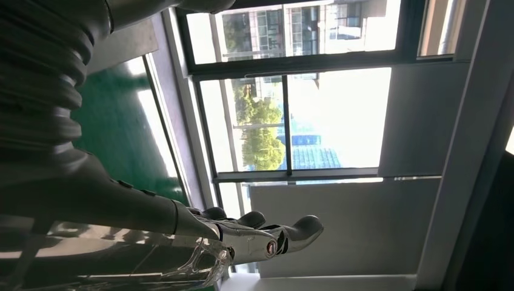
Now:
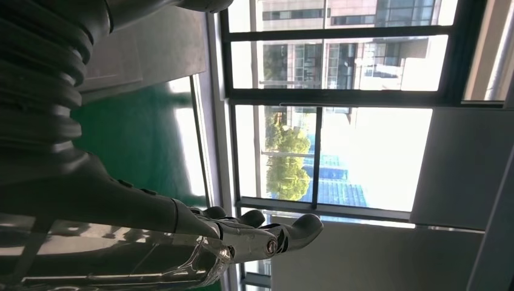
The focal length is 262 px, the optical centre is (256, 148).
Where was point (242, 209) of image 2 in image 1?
[221, 185]
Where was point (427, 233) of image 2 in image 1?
[394, 185]
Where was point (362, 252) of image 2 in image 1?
[338, 209]
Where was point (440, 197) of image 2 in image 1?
[404, 150]
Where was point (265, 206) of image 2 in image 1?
[244, 179]
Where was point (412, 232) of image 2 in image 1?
[381, 185]
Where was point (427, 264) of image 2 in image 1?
[395, 212]
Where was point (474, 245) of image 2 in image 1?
[434, 190]
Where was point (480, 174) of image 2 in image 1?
[436, 124]
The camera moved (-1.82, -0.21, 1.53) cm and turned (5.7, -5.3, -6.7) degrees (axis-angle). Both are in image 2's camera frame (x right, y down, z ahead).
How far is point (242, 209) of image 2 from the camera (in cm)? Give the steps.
Match in image 1: (221, 185)
Lens distortion: small
With the camera's turn undone = (221, 185) rotated by (-5.7, 5.3, 6.7) degrees = (239, 209)
Parallax in x = 239 − 242 = -3 px, too small to triangulate
Estimated depth ≈ 207.2 cm
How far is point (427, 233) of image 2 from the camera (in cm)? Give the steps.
Match in image 1: (394, 185)
Lens distortion: small
With the camera's turn undone = (394, 185) rotated by (-5.7, 5.3, 6.7) degrees = (423, 234)
Parallax in x = 423 − 427 = -4 px, too small to triangulate
Estimated depth ≈ 158.8 cm
